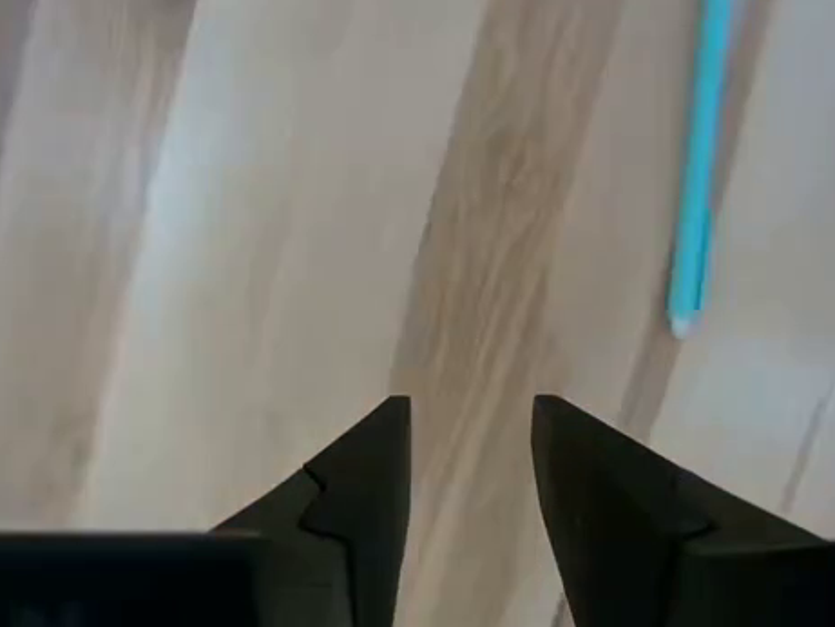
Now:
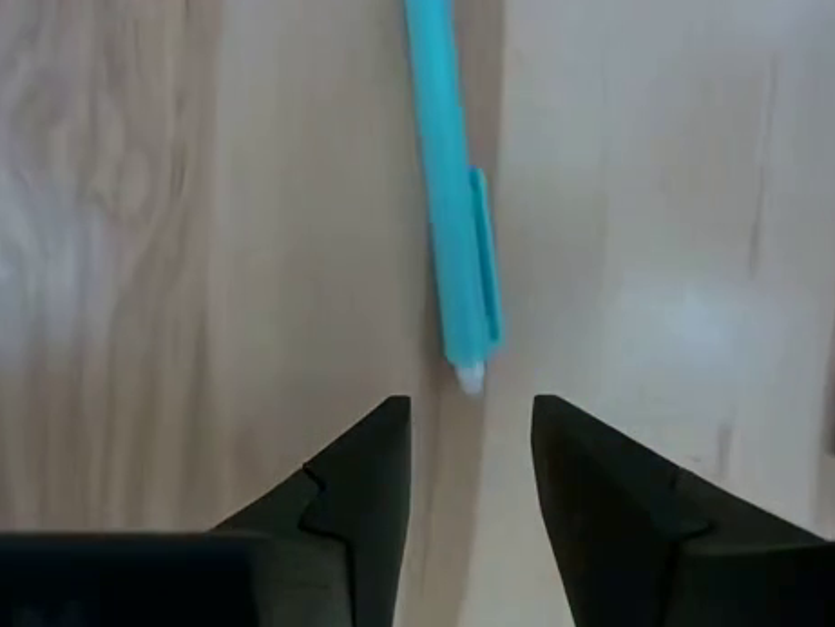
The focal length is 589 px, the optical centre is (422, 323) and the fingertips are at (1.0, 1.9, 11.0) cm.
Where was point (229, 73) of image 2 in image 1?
[590, 139]
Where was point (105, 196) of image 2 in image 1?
[518, 189]
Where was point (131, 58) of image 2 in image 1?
[546, 125]
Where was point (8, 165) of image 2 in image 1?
[479, 168]
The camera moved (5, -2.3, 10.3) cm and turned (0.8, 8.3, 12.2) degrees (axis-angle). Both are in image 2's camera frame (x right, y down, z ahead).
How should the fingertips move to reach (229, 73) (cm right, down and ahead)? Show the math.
Match in image 1: (590, 139)
Lens distortion: small
Without the rotation = (590, 139) rotated by (-0.8, -8.3, -12.2) degrees = (461, 131)
Disparity in x = 461 - 229 = 232 px
Pixels from centre = 461 - 422 = 39 px
Depth = (focal length × move right - pixels from centre × move ahead) / disparity = (589 × 5 - 39 × 10.3) / 232 = (2945 - 401.7) / 232 = 2543.3 / 232 = 11.0 cm
Right of the camera = (x - centre x) × depth / focal length = (229 - 422) × 11.0 / 589 = -3.6 cm
Down from the camera = (y - centre y) × depth / focal length = (73 - 323) × 11.0 / 589 = -4.7 cm
From the fingertips = (right, down, depth) - fingertips = (-3.6, -4.7, 11.0) - (1.0, 1.9, 11.0) = (-4.6, -6.6, 0.0) cm
Between the fingers? no
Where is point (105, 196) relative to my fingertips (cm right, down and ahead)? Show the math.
Match in image 1: (518, 189)
Lens distortion: small
Without the rotation = (518, 189) rotated by (-0.8, -8.3, -12.2) degrees = (403, 191)
Disparity in x = 403 - 105 = 298 px
Pixels from centre = 403 - 422 = -19 px
Depth = (focal length × move right - pixels from centre × move ahead) / disparity = (589 × 5 - (-19) × 10.3) / 298 = (2945 - (-195.7)) / 298 = 3140.7 / 298 = 10.5 cm
Right of the camera = (x - centre x) × depth / focal length = (105 - 422) × 10.5 / 589 = -5.7 cm
Down from the camera = (y - centre y) × depth / focal length = (196 - 323) × 10.5 / 589 = -2.3 cm
From the fingertips = (right, down, depth) - fingertips = (-5.7, -2.3, 10.5) - (1.0, 1.9, 11.0) = (-6.7, -4.2, -0.5) cm
Between the fingers? no
